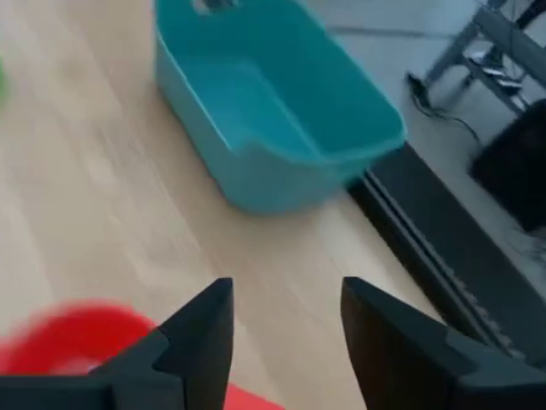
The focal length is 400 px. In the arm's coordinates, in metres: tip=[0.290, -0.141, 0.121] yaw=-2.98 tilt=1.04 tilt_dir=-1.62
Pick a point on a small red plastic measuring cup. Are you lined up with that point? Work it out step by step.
Small red plastic measuring cup: at (71, 338)
Going straight down, the gripper lands at: (180, 401)
Offset right in the image ≈ -0.059 m
Offset up in the image ≈ 0.020 m
Image right, in the arm's axes = (cos(yaw), sin(yaw)) = (cos(-2.98), sin(-2.98)) = (-0.987, -0.161)
Image up, in the arm's axes = (-sin(yaw), cos(yaw)) = (0.161, -0.987)
Move = offset right × image right + offset up × image up = -0.059 × (-0.987, -0.161) + 0.020 × (0.161, -0.987) = (0.061, -0.010) m
Goal = tip + move = (0.290, -0.141) + (0.061, -0.010) = (0.351, -0.151) m
Length of the move = √(0.061² + (-0.010)²) = 0.062 m
Lined up (within 0.02 m)? 0.062 ≥ 0.02, so no
